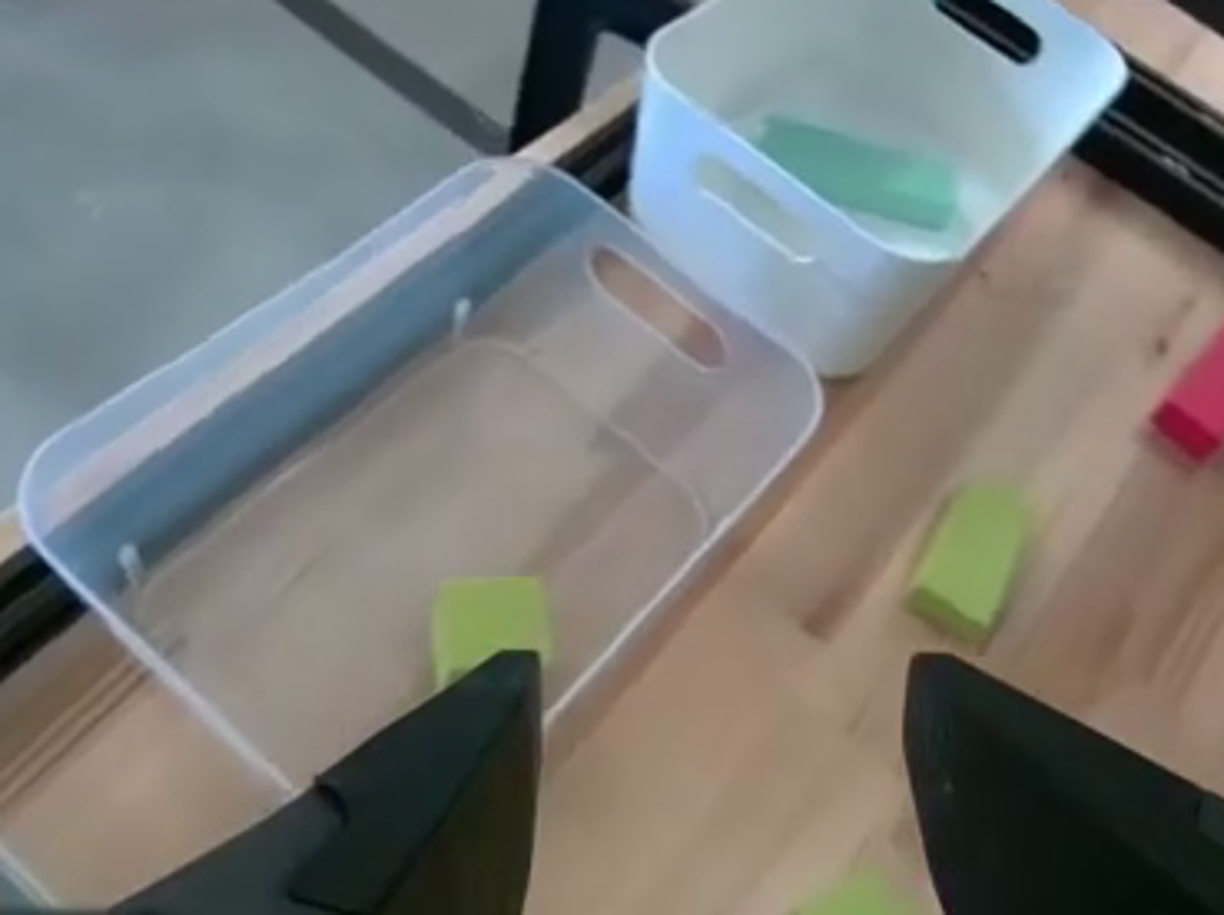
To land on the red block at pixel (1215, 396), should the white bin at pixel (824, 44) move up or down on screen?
down
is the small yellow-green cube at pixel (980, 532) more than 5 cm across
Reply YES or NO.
NO.
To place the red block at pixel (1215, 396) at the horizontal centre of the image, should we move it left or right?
left
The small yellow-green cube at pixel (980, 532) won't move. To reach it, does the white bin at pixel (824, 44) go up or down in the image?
down
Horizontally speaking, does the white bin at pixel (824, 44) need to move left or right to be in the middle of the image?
left
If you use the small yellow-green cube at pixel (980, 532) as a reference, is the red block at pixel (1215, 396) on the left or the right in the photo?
right
